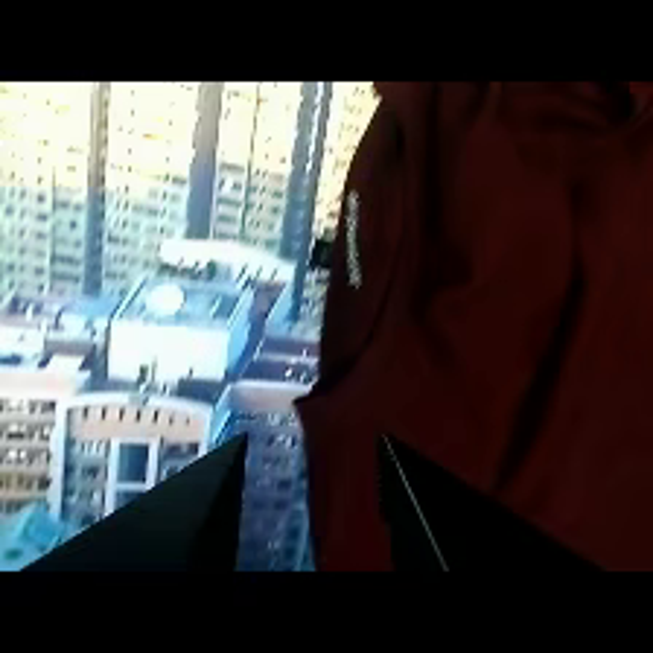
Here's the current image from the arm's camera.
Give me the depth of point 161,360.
The camera is 12.1 in from point 161,360.
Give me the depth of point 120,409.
The camera is 12.0 in from point 120,409.
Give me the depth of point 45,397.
The camera is 11.4 in from point 45,397.
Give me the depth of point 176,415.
The camera is 12.5 in from point 176,415.
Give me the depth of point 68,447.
The camera is 11.9 in from point 68,447.
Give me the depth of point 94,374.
The camera is 11.6 in from point 94,374.
